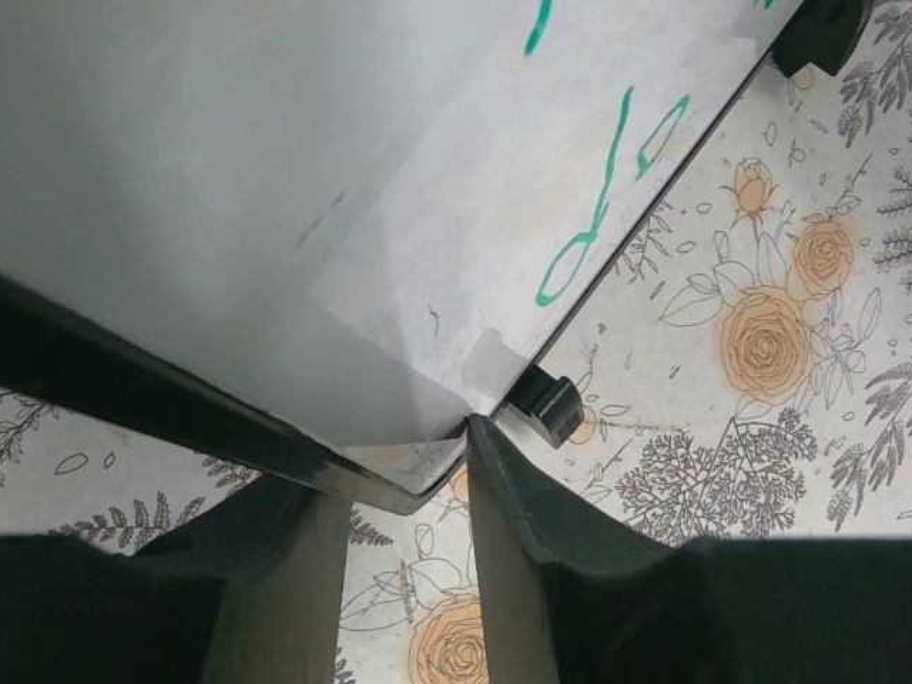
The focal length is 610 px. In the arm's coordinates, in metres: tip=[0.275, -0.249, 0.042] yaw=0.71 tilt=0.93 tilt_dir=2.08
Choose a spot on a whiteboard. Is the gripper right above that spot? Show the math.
Whiteboard: at (324, 188)
Where the gripper would land: (412, 425)
Offset right in the picture: about -0.032 m
Offset up in the picture: about 0.029 m
Picture right, in the arm's axes = (cos(yaw), sin(yaw)) = (cos(0.71), sin(0.71)) = (0.758, 0.652)
Picture up, in the arm's axes = (-sin(yaw), cos(yaw)) = (-0.652, 0.758)
Move = offset right * picture right + offset up * picture up = -0.032 * (0.758, 0.652) + 0.029 * (-0.652, 0.758) = (-0.043, 0.001) m
New position = tip + move = (0.275, -0.249) + (-0.043, 0.001) = (0.232, -0.248) m
Length of the move = sqrt((-0.043)^2 + 0.001^2) = 0.043 m
Lined up (within 0.02 m)? 0.043 >= 0.02, so no
